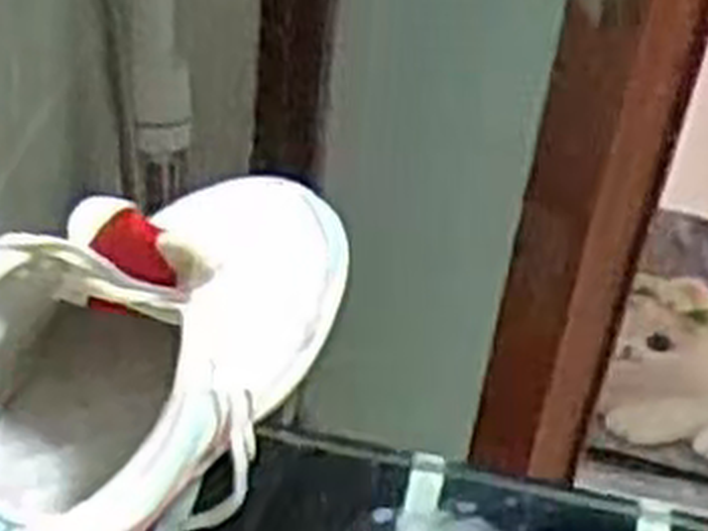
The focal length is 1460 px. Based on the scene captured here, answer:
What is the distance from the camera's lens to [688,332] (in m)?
1.727

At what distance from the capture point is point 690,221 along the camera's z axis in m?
1.842

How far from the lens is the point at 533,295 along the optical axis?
3.599 feet

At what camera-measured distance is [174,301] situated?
1.635 feet

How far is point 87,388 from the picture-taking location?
0.573 meters

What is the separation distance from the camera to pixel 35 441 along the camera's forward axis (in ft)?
1.832

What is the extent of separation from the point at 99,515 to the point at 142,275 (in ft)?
0.277

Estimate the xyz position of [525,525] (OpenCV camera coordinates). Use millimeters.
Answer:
(67, 101, 567)

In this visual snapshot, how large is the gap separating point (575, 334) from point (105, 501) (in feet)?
1.062

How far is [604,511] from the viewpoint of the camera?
577 millimetres

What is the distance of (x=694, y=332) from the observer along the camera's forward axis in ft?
5.657

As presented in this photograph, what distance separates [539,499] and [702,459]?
1.074 m

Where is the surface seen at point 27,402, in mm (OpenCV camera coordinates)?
(-127, 53, 566)

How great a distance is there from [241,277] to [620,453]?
3.493ft

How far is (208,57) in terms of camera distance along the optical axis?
4.213 ft

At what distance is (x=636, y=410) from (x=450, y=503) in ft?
3.594

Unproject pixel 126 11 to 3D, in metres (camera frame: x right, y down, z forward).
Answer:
(-0.170, -0.189, 1.092)
